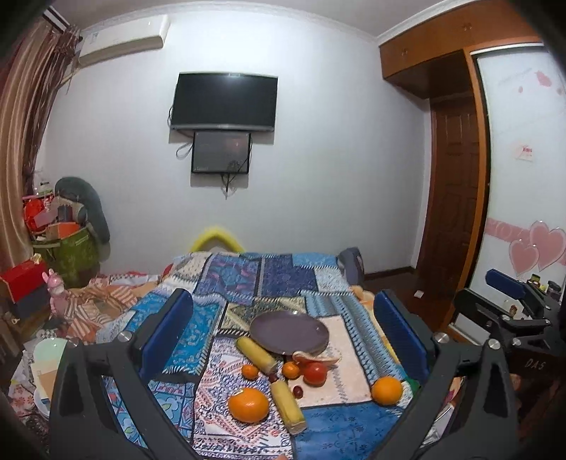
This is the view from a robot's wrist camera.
Prompt: Check whether the distance from the camera to the spot at (213,85) is below 600 millimetres. Yes or no?
Response: No

Prompt: How far is the TV at (224,103) from me, looking through this camera?
Response: The depth is 1270 millimetres.

Prompt: Quick one: how much further out is the patchwork bedspread at (272,279) than the small dark red fruit at (298,391)?
Response: Just about 464 millimetres.

Prompt: The small dark red fruit at (298,391) and the patchwork bedspread at (272,279): distance?
Response: I'd say 480 millimetres.

Prompt: In terms of depth, which comes first from the camera: the spot at (135,120) or the spot at (232,398)?
Response: Pretty sure it's the spot at (232,398).

